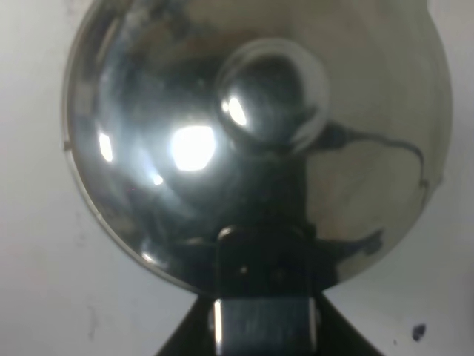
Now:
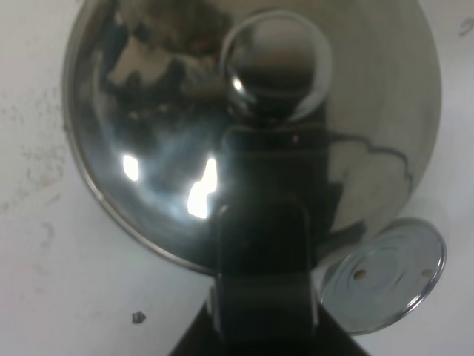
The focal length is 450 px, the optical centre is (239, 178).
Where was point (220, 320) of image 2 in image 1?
on the gripper
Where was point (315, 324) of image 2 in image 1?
on the gripper
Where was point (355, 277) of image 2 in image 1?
out of view
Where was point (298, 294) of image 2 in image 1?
on the gripper
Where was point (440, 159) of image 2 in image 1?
out of view
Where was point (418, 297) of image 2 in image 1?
out of view
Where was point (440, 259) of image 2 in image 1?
out of view
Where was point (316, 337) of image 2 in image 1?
on the gripper
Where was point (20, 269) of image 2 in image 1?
[179, 298]
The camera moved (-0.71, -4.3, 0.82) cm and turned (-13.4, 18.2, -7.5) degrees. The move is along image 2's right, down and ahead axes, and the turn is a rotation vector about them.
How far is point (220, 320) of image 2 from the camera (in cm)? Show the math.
Match in image 1: it moves with the camera, so can't triangulate
Estimated depth ≈ 9.1 cm
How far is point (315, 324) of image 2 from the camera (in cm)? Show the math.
Match in image 1: it moves with the camera, so can't triangulate
Estimated depth ≈ 8.9 cm
